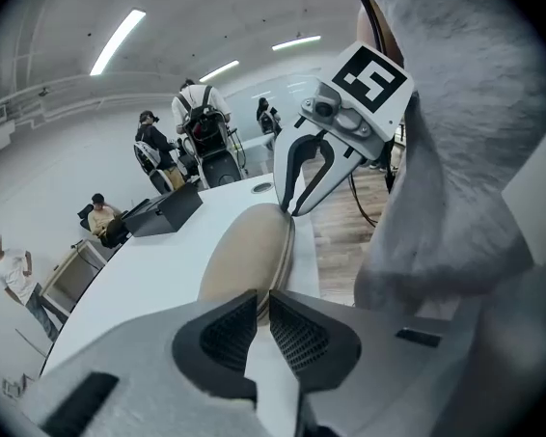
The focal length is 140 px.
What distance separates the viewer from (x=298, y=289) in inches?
5.16

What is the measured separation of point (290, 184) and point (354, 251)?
40.32 inches

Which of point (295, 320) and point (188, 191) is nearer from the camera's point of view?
point (295, 320)

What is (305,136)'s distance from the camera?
0.492 ft

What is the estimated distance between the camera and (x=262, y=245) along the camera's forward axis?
12.9 cm

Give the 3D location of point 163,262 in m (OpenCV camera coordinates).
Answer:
(-0.206, 0.084, 0.226)

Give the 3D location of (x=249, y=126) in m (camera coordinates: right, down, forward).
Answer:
(-0.619, -2.517, 3.571)

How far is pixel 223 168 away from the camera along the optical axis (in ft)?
3.893

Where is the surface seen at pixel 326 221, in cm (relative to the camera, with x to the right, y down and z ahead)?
(48.8, 2.6, 129.2)

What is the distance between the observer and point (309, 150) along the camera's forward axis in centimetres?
17.2

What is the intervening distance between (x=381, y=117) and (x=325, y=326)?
0.575ft

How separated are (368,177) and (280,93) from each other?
3188 millimetres

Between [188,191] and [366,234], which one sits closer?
[188,191]

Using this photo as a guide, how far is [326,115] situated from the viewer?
0.414 feet

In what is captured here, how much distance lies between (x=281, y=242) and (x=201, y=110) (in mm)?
1286

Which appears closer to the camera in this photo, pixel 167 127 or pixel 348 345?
pixel 348 345

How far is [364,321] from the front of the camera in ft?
0.181

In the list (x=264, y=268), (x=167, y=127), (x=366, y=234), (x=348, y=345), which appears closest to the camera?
(x=348, y=345)

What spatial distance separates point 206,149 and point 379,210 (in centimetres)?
164.4

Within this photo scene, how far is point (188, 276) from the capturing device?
18.7cm

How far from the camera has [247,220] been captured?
153 mm

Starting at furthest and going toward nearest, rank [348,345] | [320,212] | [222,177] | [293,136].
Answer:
1. [320,212]
2. [222,177]
3. [293,136]
4. [348,345]

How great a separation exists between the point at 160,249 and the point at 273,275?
28.8cm
